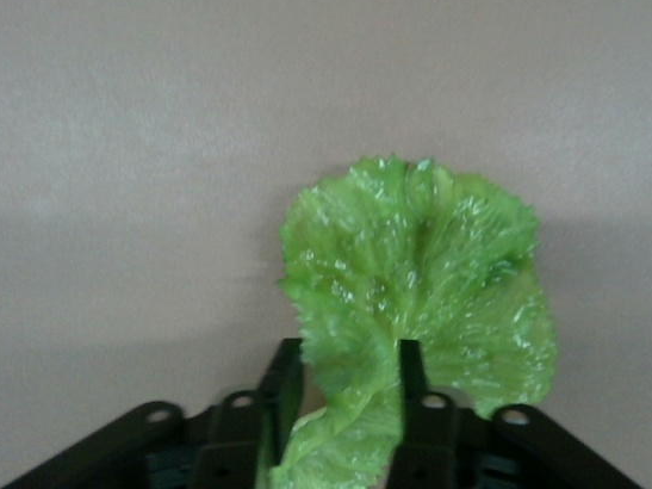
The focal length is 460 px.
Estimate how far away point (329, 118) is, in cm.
19.5
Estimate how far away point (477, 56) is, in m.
0.201
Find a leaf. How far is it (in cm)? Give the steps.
Position in the image: (422, 262)
Edge pixels: (298, 321), (554, 332)
Span in the image = √((554 − 298)² + (332 − 321)²) = 256 px
Physical span ≈ 10.5 cm
Depth = focal length × physical span / span in the image = 460 × 10.5 / 256 = 18.9 cm
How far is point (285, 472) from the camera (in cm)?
18.3
